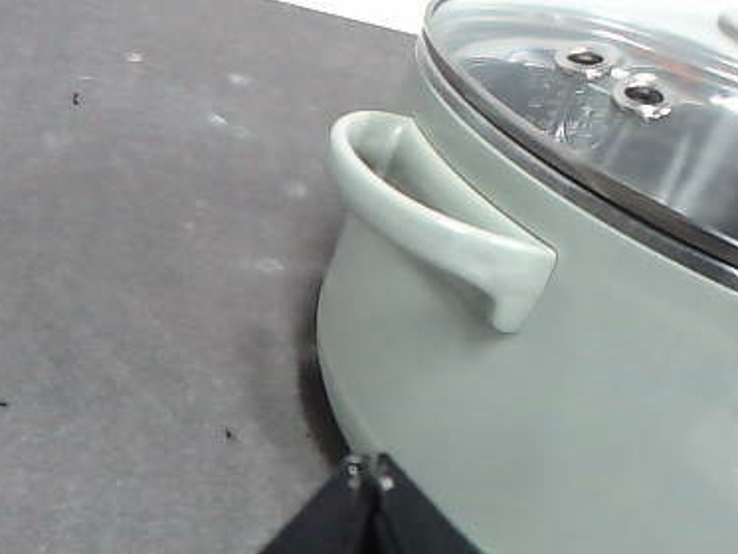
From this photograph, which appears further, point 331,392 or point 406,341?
point 331,392

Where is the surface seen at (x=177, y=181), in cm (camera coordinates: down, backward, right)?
(-4.8, -44.8, -9.5)

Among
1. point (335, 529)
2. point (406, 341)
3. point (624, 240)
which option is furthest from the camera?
point (406, 341)

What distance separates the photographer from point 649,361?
0.684 ft

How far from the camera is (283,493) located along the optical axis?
0.29 metres

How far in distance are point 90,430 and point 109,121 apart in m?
0.23

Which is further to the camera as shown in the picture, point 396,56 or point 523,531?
point 396,56

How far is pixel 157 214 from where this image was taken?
41.5 centimetres

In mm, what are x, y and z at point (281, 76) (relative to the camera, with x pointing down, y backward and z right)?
(-135, -610, -59)

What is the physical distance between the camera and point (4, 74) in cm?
49.3

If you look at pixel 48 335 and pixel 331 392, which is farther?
pixel 48 335

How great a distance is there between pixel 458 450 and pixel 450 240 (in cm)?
6.6

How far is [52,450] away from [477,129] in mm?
165

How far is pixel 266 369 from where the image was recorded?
34.4 centimetres

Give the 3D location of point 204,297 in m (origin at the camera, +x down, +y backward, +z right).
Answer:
(0.009, -0.372, -0.068)

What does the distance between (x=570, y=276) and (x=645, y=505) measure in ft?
0.20

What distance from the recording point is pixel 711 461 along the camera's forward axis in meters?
0.21

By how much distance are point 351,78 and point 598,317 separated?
0.46m

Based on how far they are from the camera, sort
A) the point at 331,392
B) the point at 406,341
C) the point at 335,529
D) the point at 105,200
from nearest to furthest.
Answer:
the point at 335,529
the point at 406,341
the point at 331,392
the point at 105,200

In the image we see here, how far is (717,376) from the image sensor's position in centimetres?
20.2

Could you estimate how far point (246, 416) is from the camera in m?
0.32

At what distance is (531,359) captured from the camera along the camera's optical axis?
8.91 inches

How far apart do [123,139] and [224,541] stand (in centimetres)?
26.3
